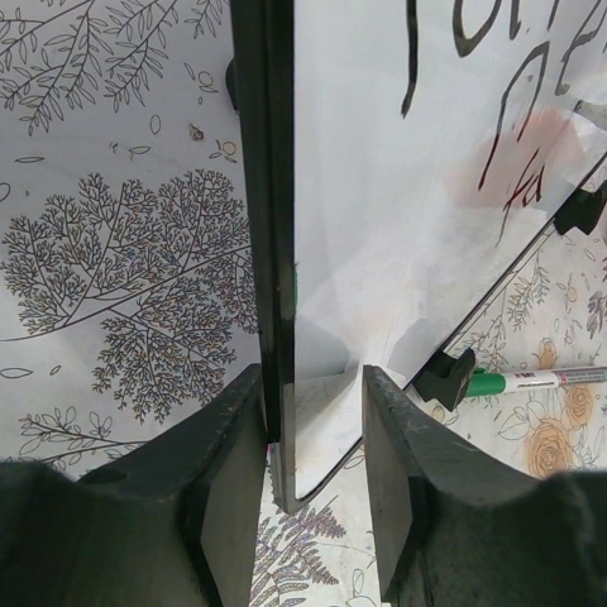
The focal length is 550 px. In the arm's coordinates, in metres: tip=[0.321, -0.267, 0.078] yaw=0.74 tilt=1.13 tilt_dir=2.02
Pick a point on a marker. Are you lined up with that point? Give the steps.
Marker: at (488, 385)
Where the gripper would land if lowered vertically: (314, 377)
Offset right in the image ≈ 0.134 m
Offset up in the image ≈ 0.003 m
Image right, in the arm's axes = (cos(yaw), sin(yaw)) = (cos(0.74), sin(0.74)) = (0.738, 0.674)
Image up, in the arm's axes = (-sin(yaw), cos(yaw)) = (-0.674, 0.738)
Move = offset right × image right + offset up × image up = 0.134 × (0.738, 0.674) + 0.003 × (-0.674, 0.738) = (0.097, 0.093) m
Goal = tip + move = (0.321, -0.267) + (0.097, 0.093) = (0.418, -0.174) m
Distance to move = √(0.097² + 0.093²) = 0.134 m
Lined up (within 0.02 m)? 0.134 ≥ 0.02, so no
